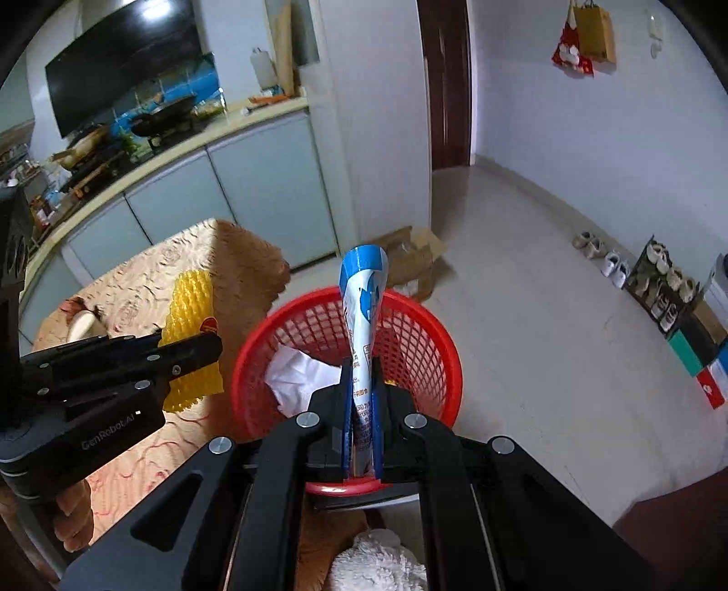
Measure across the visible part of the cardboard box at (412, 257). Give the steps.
True span ≈ 29.2 cm
Edge pixels: (402, 228), (427, 297)
Span in pixels = sqrt((427 - 402)^2 + (297 - 228)^2) = 73 px
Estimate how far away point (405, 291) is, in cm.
103.1
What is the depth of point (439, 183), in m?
1.785
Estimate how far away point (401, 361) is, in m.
0.331
